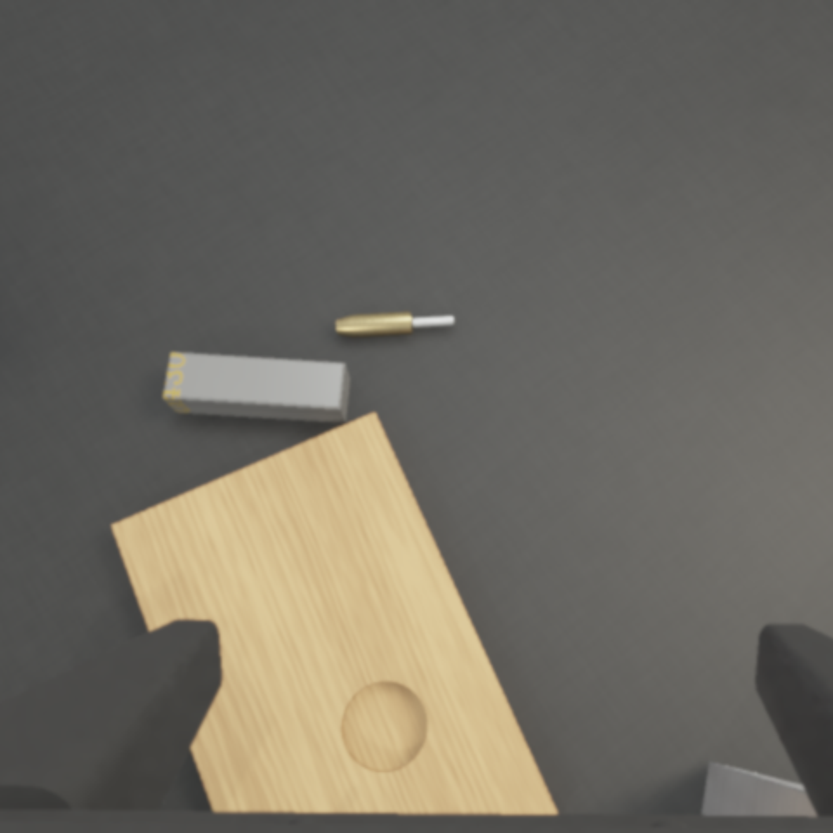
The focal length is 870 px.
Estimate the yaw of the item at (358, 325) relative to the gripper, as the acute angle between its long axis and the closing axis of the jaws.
5°
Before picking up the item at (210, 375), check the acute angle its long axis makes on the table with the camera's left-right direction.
4°
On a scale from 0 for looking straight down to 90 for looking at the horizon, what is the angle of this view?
17°
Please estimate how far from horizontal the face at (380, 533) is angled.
0°
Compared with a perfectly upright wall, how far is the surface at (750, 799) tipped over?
0°
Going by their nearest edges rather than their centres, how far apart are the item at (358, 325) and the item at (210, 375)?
1.7 cm
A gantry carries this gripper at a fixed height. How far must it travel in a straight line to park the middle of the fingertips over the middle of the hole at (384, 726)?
3.4 cm
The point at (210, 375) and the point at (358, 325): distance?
6.2 cm
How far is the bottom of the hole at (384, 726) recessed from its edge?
0.7 cm
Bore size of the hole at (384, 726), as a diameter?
3.1 cm
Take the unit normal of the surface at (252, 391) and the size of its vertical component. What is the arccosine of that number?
1°
